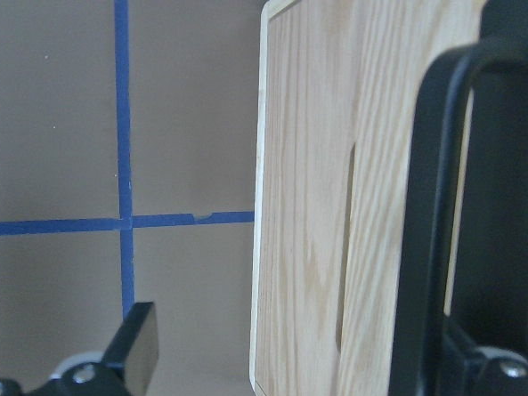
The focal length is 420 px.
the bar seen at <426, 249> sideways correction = Right by 4 cm.
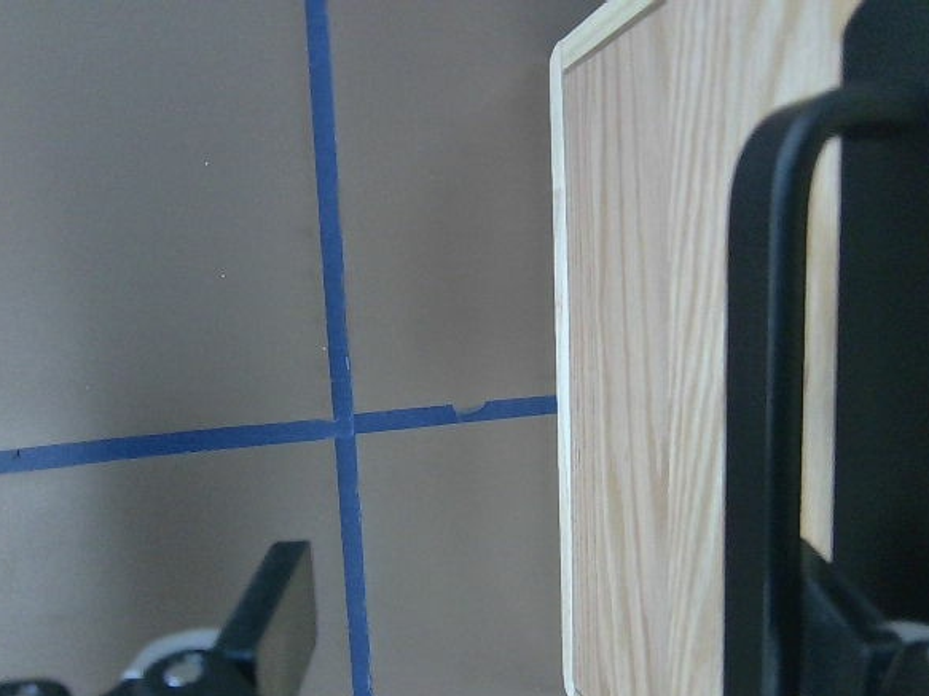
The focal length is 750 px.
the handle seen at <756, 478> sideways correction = Right by 4 cm.
